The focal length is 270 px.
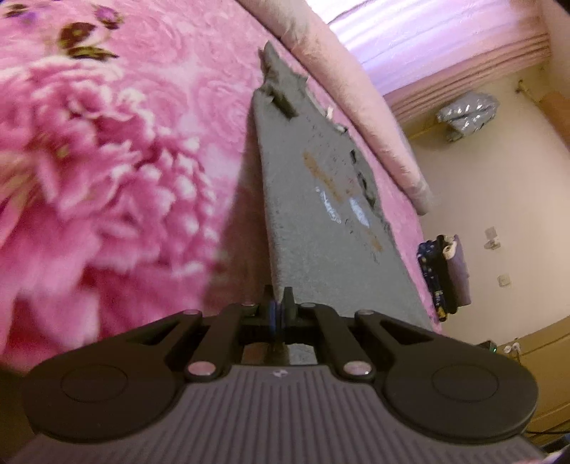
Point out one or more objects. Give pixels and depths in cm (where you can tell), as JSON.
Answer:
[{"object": "grey garment", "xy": [313, 200]}, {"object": "pale pink bolster", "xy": [356, 93], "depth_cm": 74.2}, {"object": "dark patterned bag", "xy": [438, 275], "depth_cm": 88.7}, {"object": "pink flowered blanket", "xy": [107, 178], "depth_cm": 13.5}]

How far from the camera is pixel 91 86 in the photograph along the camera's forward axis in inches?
5.37

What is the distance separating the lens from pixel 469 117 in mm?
1695

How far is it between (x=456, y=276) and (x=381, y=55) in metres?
1.648

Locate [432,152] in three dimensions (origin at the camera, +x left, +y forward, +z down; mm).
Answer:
(-1438, 2147, -716)

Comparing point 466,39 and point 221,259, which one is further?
point 466,39

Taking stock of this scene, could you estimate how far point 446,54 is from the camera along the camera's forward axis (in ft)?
4.748

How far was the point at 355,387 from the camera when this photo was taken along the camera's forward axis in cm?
5.2

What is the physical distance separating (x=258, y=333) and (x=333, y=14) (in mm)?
1978

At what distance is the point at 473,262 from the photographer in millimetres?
1652

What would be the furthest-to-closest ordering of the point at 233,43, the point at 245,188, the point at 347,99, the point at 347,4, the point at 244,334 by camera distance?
the point at 347,4 > the point at 347,99 > the point at 233,43 > the point at 245,188 > the point at 244,334

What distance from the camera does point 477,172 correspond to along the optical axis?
1793 millimetres

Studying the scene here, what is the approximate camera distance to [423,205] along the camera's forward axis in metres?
1.286

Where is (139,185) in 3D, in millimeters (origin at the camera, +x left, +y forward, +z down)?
(91, 153, -27)

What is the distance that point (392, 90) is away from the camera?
6.016 ft

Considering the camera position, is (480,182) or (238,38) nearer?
(238,38)

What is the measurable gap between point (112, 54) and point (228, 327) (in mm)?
232
